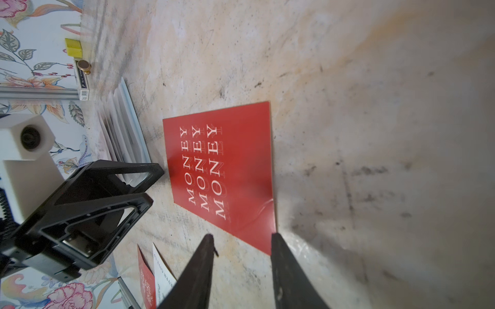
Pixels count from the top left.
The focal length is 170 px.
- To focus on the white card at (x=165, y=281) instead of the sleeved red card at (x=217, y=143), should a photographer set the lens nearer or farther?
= farther
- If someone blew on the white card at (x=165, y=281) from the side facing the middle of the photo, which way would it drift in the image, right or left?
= left
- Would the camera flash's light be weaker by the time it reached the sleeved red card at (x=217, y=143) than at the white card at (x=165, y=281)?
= no
